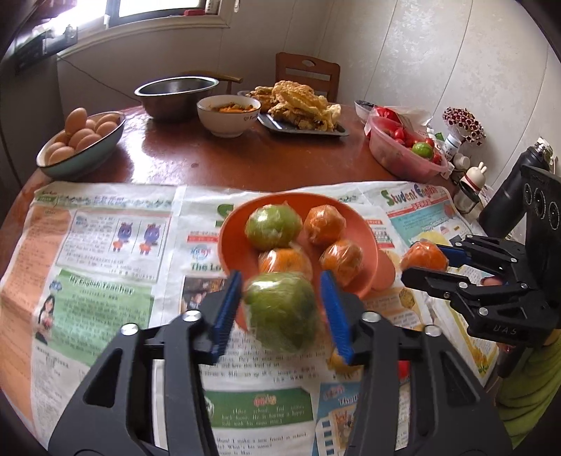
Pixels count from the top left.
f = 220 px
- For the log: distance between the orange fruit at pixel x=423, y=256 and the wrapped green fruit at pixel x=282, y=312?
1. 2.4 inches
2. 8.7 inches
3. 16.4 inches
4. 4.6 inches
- 4.
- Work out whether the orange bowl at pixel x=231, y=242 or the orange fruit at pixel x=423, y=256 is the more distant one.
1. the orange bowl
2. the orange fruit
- 1.
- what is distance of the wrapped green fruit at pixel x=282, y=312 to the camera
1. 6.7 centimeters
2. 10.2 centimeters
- 2.
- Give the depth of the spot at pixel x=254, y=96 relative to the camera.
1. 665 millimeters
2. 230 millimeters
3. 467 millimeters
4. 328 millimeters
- 3.
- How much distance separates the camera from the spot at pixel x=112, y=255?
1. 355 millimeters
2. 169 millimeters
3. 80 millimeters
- 2.
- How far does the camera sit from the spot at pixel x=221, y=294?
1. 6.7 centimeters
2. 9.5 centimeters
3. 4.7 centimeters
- 2.
